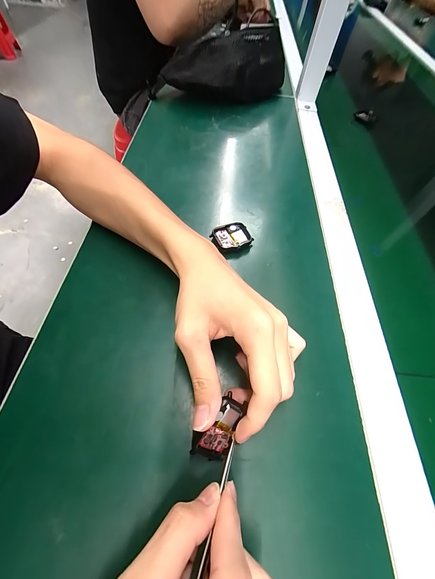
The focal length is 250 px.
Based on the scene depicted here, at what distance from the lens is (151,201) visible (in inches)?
10.36

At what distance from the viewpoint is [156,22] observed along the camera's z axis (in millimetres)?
710

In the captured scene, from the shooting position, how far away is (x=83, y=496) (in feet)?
0.576

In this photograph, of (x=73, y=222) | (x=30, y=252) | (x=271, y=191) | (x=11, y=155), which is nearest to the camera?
(x=11, y=155)

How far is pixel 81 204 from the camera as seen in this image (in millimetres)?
290

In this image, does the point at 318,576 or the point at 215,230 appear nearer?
the point at 318,576

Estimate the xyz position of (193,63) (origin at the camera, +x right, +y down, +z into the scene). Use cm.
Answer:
(-4.5, -42.7, 46.3)

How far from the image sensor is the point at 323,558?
16.4 centimetres

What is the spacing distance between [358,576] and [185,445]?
5.41 inches

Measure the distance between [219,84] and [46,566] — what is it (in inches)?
26.28

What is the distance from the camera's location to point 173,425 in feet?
0.654

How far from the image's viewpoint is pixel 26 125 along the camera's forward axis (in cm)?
27.5

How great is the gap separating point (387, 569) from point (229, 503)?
0.386 feet

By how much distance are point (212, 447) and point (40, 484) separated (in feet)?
0.414

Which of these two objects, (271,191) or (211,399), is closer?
(211,399)

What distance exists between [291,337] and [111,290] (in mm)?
190

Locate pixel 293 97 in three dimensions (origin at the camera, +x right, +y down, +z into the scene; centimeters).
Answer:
(16.2, -40.8, 52.2)

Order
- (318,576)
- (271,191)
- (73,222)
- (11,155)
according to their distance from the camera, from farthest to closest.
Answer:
(73,222)
(271,191)
(11,155)
(318,576)

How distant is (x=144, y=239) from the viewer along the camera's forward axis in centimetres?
25.5

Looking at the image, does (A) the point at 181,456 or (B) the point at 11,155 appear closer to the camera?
(A) the point at 181,456

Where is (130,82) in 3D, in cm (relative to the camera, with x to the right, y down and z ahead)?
(-28.7, -68.4, 80.9)

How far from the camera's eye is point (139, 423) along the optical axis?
19.8 cm

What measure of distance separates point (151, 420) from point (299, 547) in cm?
13.3
